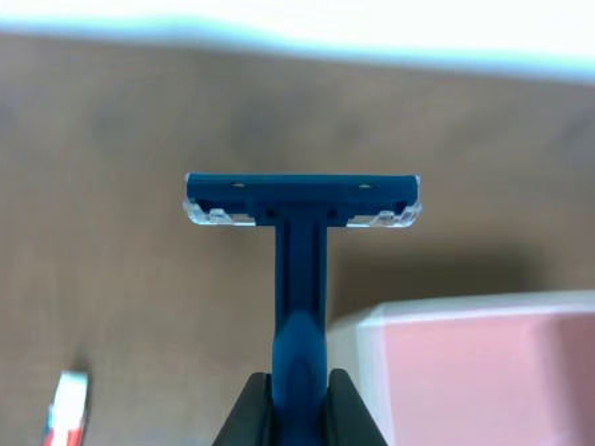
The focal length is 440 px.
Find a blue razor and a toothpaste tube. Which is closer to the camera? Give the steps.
Blue razor: at (300, 204), depth ≈ 8.3 cm
Toothpaste tube: at (66, 421), depth ≈ 27.7 cm
Comparison: 8.3 < 27.7
Answer: blue razor
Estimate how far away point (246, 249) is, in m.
0.343
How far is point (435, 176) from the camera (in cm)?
39.2
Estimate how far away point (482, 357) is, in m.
0.345
